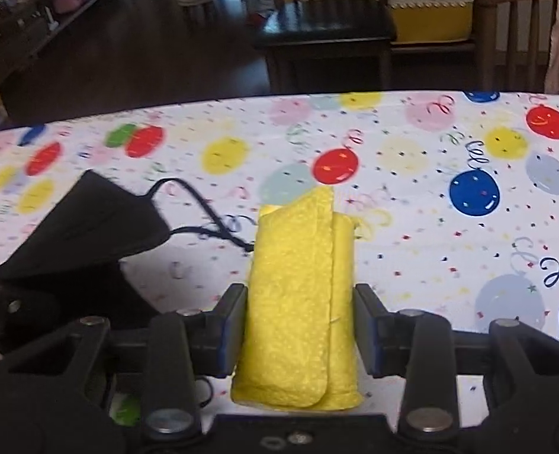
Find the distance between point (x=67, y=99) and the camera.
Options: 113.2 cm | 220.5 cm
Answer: 220.5 cm
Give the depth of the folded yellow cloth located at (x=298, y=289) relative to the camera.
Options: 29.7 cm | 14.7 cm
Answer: 14.7 cm
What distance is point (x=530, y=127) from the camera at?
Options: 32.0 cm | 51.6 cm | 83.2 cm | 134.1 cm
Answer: 32.0 cm
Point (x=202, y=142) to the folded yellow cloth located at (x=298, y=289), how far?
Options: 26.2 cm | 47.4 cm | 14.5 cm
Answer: 26.2 cm
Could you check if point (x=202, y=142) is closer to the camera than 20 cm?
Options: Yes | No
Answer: No
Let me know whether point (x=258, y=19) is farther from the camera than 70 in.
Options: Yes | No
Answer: Yes
